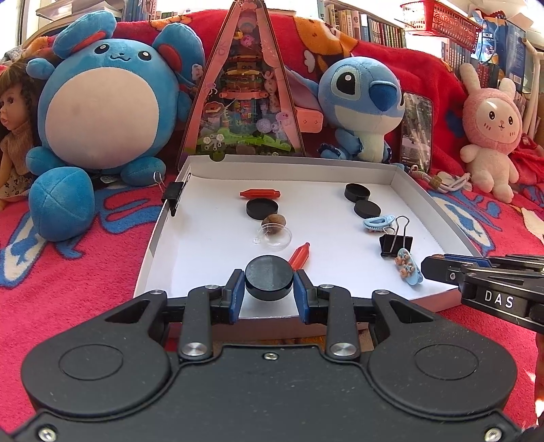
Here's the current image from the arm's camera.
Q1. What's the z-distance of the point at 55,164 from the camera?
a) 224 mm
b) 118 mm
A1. a

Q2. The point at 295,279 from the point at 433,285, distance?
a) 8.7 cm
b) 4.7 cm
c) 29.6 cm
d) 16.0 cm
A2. d

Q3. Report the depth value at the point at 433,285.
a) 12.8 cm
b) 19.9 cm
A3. b

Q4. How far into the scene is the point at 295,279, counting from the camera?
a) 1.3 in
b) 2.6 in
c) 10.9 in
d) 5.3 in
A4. d

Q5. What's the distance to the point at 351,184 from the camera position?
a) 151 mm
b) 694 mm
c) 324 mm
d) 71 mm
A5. c

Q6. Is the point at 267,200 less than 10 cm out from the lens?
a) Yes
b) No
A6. b

